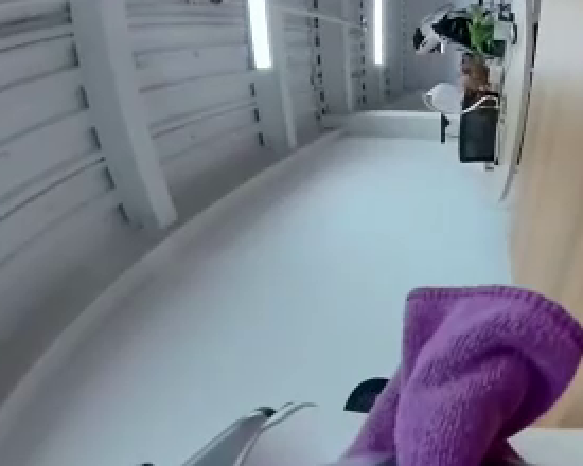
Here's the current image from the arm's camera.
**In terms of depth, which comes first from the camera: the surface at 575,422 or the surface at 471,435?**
surface at 471,435

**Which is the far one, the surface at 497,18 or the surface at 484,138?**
surface at 484,138

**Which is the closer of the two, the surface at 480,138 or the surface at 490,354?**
surface at 490,354

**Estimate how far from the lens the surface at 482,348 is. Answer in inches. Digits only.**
2.7

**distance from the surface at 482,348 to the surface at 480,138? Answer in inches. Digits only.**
78.2

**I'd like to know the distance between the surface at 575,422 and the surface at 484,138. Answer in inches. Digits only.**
71.5

